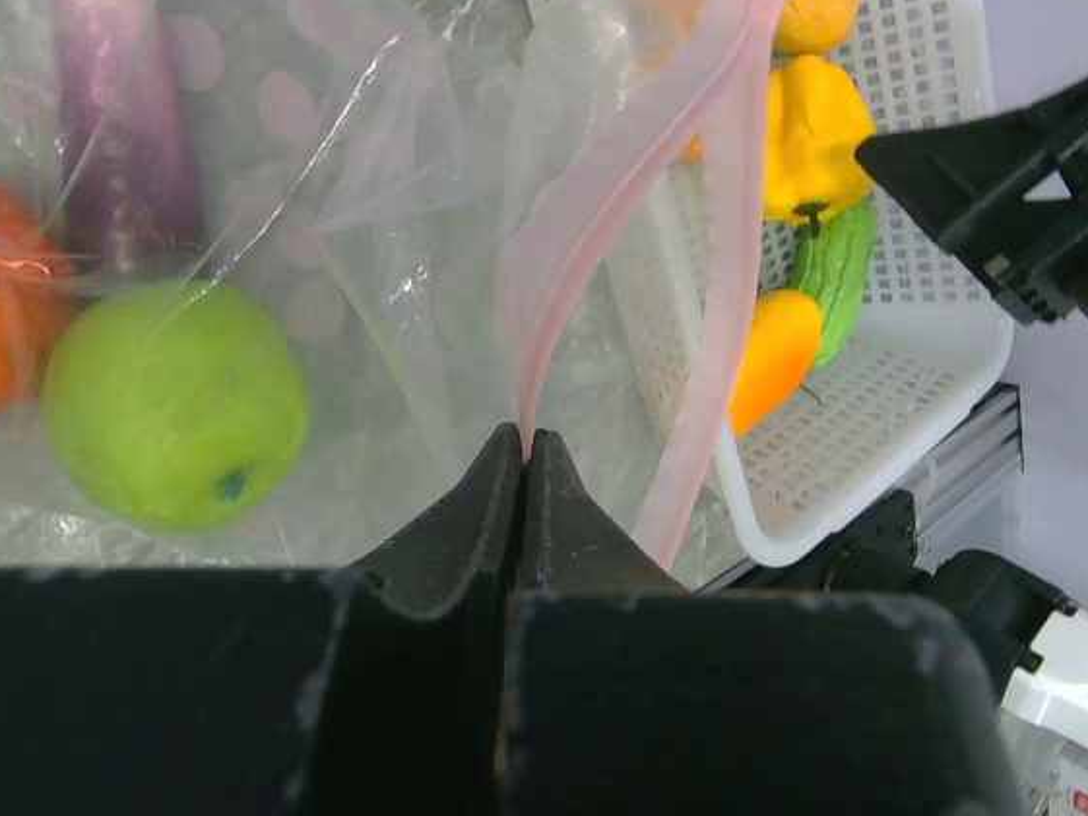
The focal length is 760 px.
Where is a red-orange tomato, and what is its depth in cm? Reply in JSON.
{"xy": [8, 303], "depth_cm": 24.4}
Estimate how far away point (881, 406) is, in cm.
47.1
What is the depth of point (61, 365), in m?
0.243
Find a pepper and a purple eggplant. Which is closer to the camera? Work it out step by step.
Pepper: pixel (819, 117), depth ≈ 41.3 cm
Purple eggplant: pixel (132, 175), depth ≈ 29.0 cm
Compare the depths: 29.0 < 41.3
Closer: purple eggplant
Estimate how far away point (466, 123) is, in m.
0.368
